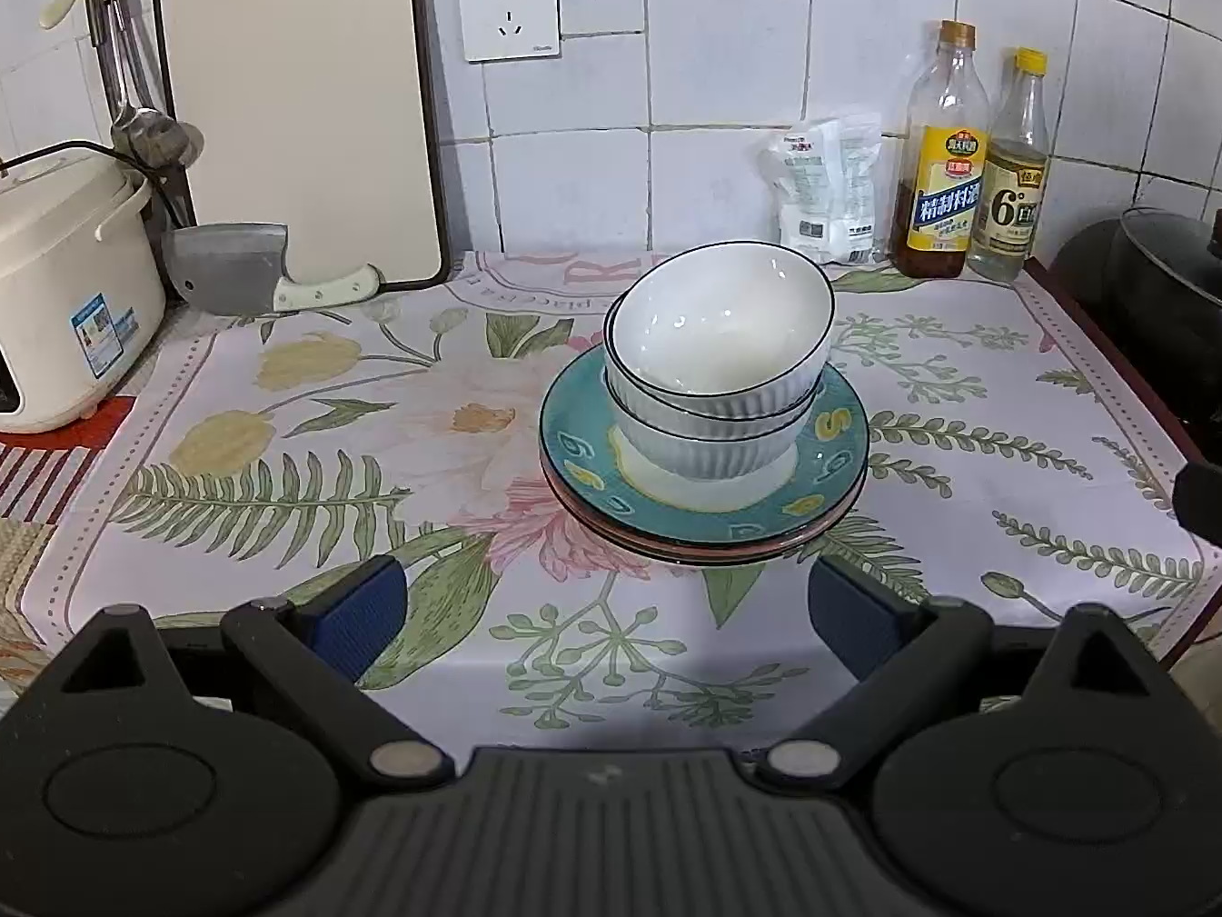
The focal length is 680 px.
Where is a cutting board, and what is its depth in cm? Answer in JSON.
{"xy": [292, 38], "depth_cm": 51.1}
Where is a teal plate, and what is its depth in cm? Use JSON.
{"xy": [580, 453], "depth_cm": 41.1}
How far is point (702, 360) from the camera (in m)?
0.368
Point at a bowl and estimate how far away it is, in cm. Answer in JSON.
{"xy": [720, 329], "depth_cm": 37.6}
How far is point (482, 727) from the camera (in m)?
0.337
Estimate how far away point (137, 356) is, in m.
0.584
